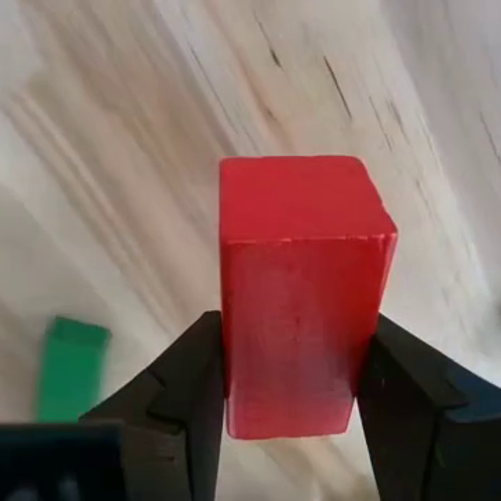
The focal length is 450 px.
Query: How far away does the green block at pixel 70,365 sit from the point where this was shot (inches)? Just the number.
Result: 7.4
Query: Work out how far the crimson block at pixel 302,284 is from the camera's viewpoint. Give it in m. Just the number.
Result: 0.077
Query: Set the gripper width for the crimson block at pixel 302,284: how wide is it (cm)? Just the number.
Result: 2.8
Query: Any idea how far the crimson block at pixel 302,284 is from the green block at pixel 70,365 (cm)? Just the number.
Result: 14.3
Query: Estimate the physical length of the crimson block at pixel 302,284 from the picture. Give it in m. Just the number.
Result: 0.062
